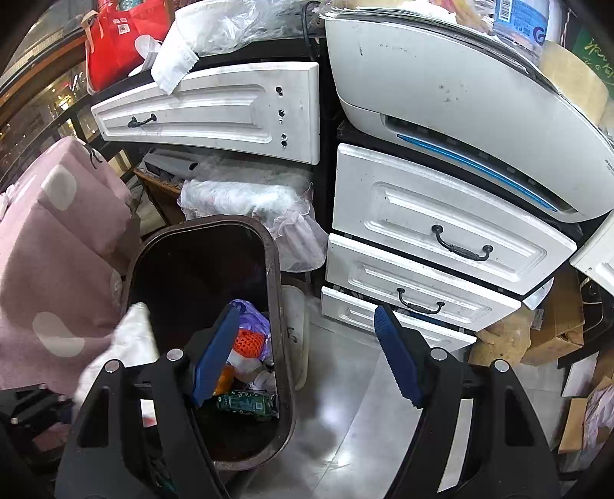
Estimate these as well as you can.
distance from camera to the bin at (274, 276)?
Somewhere near 24.5cm.
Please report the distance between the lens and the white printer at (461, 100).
Close to 14.5cm.
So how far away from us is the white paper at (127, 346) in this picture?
That's 20.0cm.
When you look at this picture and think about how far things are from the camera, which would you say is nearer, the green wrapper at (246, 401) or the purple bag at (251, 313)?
The green wrapper is in front.
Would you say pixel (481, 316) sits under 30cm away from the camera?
Nope.
